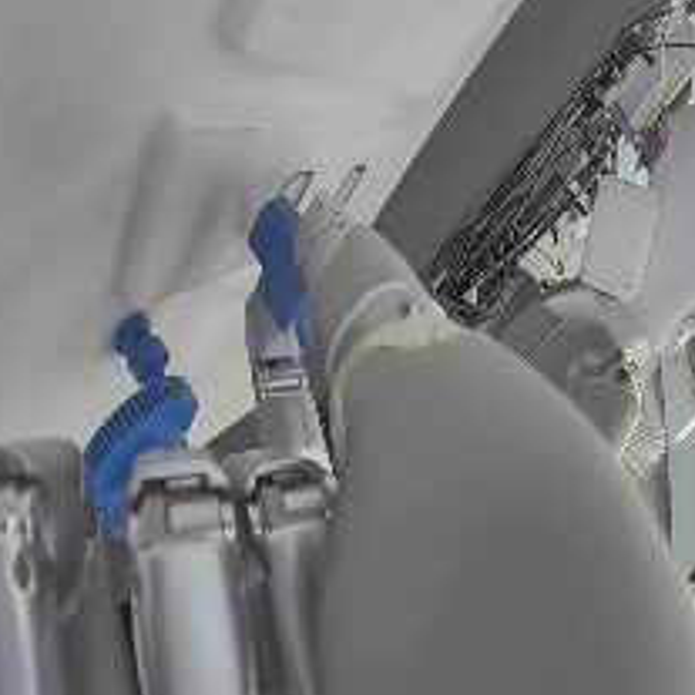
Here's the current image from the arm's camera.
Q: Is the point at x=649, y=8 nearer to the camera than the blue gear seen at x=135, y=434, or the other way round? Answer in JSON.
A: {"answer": "blue gear seen at x=135, y=434"}
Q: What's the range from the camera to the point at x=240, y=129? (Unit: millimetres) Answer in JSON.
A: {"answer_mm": 111}
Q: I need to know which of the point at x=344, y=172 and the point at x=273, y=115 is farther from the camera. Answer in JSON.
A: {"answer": "point at x=344, y=172"}
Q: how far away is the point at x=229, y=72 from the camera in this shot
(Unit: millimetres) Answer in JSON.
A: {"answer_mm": 103}
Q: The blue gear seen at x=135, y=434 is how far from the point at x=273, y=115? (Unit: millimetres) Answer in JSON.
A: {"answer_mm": 116}
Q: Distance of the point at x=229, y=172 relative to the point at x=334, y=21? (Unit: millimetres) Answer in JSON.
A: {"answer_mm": 42}
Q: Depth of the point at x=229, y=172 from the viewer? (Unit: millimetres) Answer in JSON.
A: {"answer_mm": 121}
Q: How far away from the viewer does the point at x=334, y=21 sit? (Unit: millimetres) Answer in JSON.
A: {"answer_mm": 106}
